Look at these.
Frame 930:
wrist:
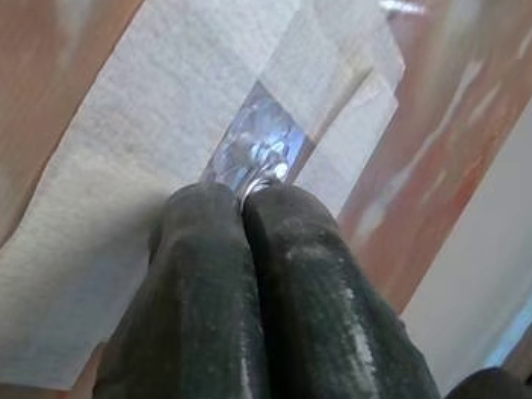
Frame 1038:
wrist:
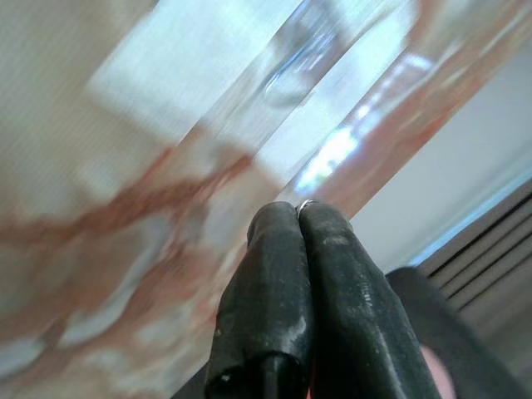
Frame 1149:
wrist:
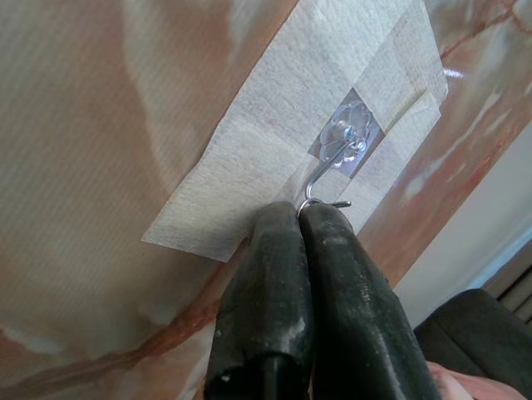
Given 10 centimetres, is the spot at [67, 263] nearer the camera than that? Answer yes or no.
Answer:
yes
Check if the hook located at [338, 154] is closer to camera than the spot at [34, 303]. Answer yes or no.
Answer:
no
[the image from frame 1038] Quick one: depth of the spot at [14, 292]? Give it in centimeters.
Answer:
10.6 centimetres
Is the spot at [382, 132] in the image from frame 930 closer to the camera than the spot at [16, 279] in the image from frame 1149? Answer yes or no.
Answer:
no
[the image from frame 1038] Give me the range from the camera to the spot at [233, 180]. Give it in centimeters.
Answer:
13.5 centimetres
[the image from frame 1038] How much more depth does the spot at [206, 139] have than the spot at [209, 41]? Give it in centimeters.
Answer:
2.3 centimetres
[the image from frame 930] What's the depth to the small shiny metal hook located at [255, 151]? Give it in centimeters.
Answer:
12.5 centimetres
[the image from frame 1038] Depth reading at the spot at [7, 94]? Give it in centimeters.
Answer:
6.9 centimetres
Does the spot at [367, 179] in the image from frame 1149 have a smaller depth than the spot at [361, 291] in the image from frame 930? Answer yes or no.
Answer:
no
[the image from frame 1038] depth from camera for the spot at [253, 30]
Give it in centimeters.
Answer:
9.4 centimetres
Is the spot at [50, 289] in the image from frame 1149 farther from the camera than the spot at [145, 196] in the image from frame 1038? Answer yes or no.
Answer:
no
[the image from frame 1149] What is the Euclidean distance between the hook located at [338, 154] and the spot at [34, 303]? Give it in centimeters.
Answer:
9.3 centimetres
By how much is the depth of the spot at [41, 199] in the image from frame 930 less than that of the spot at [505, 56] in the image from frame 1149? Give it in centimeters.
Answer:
6.9 centimetres
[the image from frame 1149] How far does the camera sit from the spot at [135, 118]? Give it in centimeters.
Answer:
6.6 centimetres
